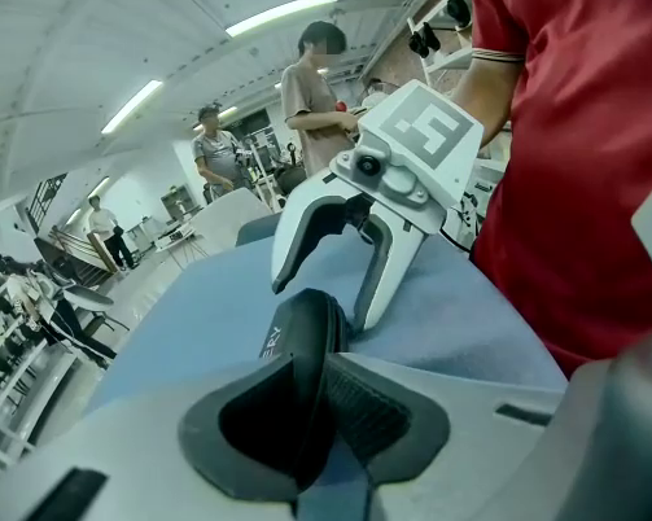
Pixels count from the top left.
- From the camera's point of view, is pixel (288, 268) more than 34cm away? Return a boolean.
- false
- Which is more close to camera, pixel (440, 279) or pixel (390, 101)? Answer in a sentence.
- Of pixel (440, 279) and pixel (390, 101), the shallower in depth is pixel (390, 101).
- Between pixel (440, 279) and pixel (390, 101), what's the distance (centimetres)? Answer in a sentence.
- Pixel (440, 279) and pixel (390, 101) sit about 20.3cm from each other.
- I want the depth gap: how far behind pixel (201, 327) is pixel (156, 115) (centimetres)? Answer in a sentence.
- The depth of pixel (156, 115) exceeds that of pixel (201, 327) by 229.7cm.
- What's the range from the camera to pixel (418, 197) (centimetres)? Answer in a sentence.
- The depth of pixel (418, 197) is 15.5cm.
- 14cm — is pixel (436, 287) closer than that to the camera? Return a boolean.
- false
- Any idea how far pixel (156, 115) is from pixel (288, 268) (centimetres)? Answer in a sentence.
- The distance of pixel (156, 115) from pixel (288, 268) is about 513.7cm.
